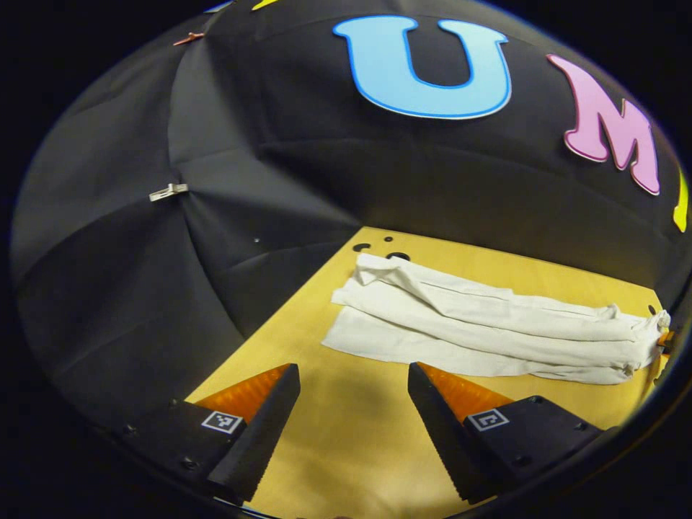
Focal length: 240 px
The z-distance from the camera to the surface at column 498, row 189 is 36 cm.
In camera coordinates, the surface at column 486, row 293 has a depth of 35 cm.
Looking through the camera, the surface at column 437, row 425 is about 8 cm away.
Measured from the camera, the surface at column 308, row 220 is 58 cm away.
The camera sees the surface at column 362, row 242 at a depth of 56 cm.
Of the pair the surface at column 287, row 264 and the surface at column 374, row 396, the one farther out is the surface at column 287, row 264.
